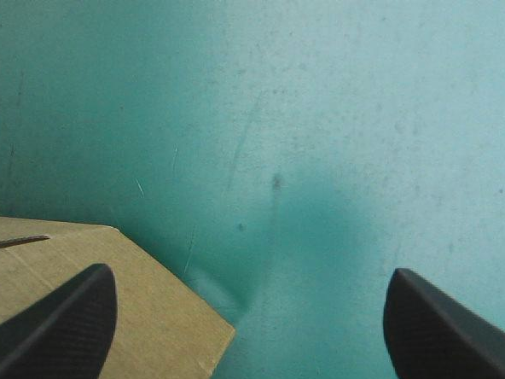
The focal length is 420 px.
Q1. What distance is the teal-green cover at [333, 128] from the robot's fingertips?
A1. About 17.1 centimeters

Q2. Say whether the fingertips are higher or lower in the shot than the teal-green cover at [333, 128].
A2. Lower

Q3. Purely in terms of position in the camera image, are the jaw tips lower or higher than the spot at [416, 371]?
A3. Higher

